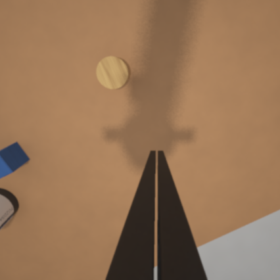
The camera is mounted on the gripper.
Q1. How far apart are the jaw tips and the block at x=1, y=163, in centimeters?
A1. Roughly 31.0 centimeters.

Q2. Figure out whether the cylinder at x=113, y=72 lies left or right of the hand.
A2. Confirmed: left.

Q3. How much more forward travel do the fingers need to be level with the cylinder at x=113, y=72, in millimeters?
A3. Roughly 185 millimeters.

